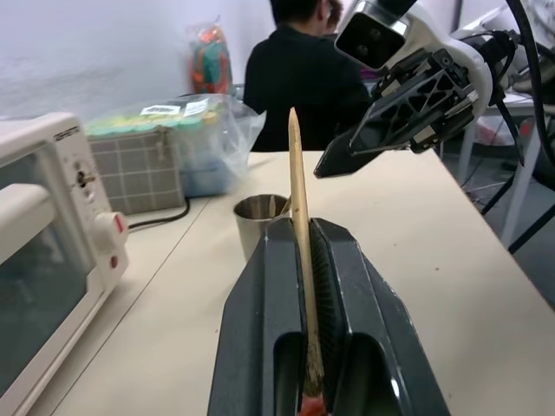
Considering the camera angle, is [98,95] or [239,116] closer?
[239,116]

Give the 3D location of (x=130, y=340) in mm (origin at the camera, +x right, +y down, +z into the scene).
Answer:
(-132, 122, 323)

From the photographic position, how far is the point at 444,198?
0.519 meters

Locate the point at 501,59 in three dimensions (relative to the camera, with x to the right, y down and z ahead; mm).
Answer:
(159, -105, 234)

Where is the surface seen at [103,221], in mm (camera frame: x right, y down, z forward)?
(-156, 10, 322)

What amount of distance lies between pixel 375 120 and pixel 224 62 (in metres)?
1.333

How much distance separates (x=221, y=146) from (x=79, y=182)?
0.271 m

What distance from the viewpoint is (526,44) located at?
0.723 ft

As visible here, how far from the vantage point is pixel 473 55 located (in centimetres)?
21.9

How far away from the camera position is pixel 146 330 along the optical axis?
33.4 cm

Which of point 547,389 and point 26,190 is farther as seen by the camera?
point 547,389

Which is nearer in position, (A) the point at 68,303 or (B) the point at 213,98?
(A) the point at 68,303

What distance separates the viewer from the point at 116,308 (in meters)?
0.363

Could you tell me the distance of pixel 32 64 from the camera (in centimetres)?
64.2

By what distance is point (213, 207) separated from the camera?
0.554 metres

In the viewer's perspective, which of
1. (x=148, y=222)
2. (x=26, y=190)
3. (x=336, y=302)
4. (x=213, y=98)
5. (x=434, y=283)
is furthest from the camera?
(x=213, y=98)

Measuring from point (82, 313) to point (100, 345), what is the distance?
40mm

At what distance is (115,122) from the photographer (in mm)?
569

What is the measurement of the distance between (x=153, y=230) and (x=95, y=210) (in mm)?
176

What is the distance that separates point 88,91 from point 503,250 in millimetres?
838

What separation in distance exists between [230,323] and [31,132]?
236 mm

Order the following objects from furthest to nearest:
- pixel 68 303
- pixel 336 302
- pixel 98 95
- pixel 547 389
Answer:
pixel 98 95 → pixel 68 303 → pixel 547 389 → pixel 336 302

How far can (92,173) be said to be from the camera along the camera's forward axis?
1.044 feet
